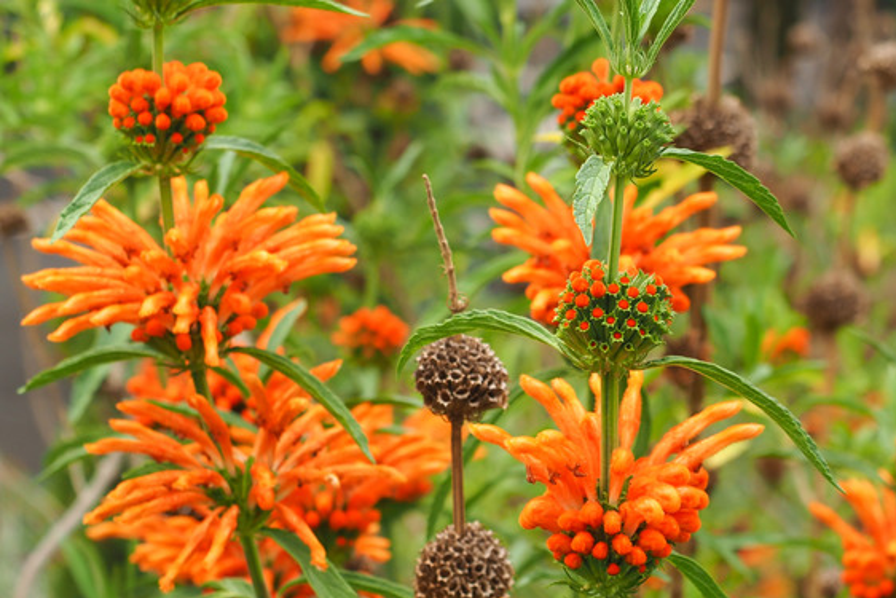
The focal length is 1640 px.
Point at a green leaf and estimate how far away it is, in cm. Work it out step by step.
Location: (756, 401)
Edges: (667, 356), (839, 488)
Span in the image = sqrt((839 - 667)^2 + (488 - 356)^2) = 217 px
True span ≈ 6.4 cm
Depth = focal length * true span / span in the image = 1640 * 6.4 / 217 = 48.4 cm
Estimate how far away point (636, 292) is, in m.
0.497
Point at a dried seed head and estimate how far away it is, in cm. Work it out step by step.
Location: (464, 570)
Edges: (415, 582), (509, 558)
Span in the image = sqrt((509 - 415)^2 + (582 - 558)^2) = 97 px
True span ≈ 3.3 cm
Depth = focal length * true span / span in the image = 1640 * 3.3 / 97 = 55.8 cm
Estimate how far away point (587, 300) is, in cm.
49.6
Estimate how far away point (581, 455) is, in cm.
53.3
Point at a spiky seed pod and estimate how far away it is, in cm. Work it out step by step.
Location: (627, 134)
Edges: (587, 110), (659, 152)
Span in the image = sqrt((659 - 587)^2 + (152 - 110)^2) = 83 px
True span ≈ 2.5 cm
Depth = focal length * true span / span in the image = 1640 * 2.5 / 83 = 49.4 cm
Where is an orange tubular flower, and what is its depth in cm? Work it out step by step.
Location: (185, 267)
Edges: (23, 321), (348, 241)
Span in the image = sqrt((348 - 23)^2 + (321 - 241)^2) = 335 px
True span ≈ 11.6 cm
Depth = focal length * true span / span in the image = 1640 * 11.6 / 335 = 56.8 cm
